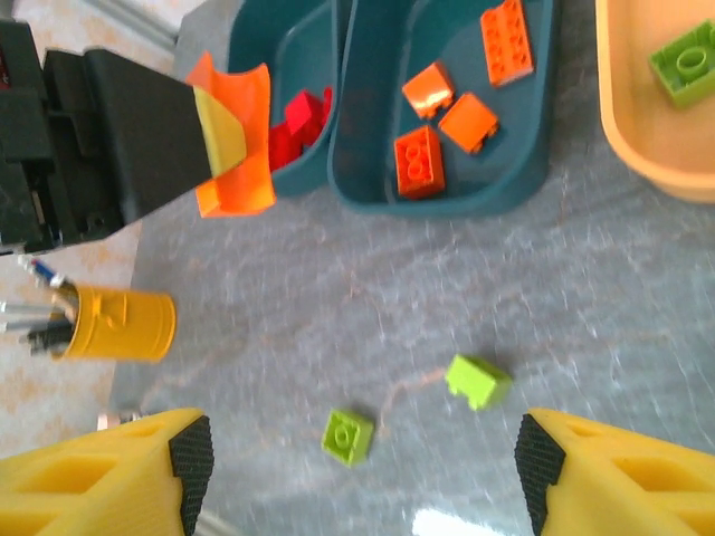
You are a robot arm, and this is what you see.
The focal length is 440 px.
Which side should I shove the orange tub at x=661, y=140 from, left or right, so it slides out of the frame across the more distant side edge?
right
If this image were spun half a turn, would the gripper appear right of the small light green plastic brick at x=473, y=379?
yes
